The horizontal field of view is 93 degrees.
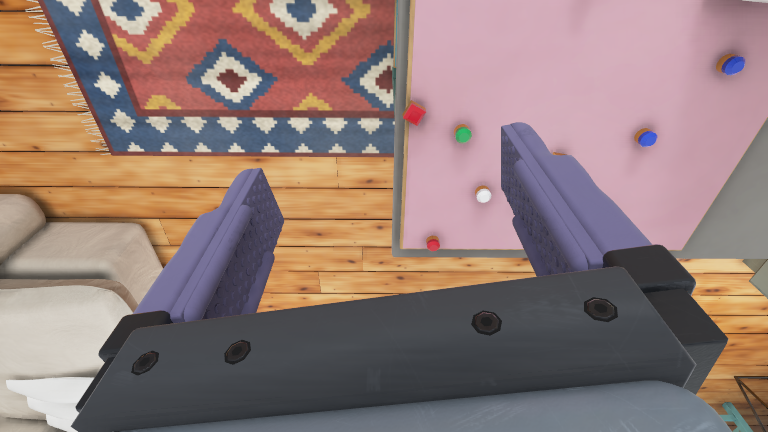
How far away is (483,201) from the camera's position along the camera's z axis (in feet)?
1.398

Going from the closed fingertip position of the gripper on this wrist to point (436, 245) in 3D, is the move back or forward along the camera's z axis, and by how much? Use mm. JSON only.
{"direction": "forward", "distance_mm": 313}

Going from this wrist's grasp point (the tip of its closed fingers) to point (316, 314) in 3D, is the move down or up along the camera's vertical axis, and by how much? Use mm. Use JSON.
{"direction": "down", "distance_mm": 34}

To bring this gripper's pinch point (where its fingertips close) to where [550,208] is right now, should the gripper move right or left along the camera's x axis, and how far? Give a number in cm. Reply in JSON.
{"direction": "right", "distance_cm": 4.4}

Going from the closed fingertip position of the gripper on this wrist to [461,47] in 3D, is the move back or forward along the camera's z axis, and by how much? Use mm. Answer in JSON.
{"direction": "forward", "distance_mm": 190}

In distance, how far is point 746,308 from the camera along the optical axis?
1.831m

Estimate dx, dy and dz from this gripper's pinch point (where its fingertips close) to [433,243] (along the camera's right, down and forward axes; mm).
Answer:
(63, 51, 313)

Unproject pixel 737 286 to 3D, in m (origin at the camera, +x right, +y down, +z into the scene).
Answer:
(1.666, 0.332, 1.737)

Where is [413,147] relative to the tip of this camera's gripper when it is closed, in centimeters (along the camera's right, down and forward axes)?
(3.2, -5.9, 25.0)

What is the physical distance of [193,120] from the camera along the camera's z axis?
1250mm

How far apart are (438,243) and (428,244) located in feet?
0.042

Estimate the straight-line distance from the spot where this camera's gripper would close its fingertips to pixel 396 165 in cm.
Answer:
28.1

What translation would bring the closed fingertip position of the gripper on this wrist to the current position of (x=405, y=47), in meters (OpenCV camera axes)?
(0.021, -0.146, 0.201)

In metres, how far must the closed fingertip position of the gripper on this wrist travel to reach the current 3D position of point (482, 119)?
0.267

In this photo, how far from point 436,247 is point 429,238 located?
0.015 metres

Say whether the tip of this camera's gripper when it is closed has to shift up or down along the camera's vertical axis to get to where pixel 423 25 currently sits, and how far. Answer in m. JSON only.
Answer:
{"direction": "up", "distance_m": 0.155}

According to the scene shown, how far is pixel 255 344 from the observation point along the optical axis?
2.58 inches

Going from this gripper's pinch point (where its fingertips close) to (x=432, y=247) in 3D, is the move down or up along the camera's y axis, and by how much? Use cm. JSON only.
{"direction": "down", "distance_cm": 5.6}

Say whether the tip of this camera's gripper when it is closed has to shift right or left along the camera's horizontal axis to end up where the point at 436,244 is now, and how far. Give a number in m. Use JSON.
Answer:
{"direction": "right", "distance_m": 0.067}

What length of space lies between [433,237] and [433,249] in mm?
15
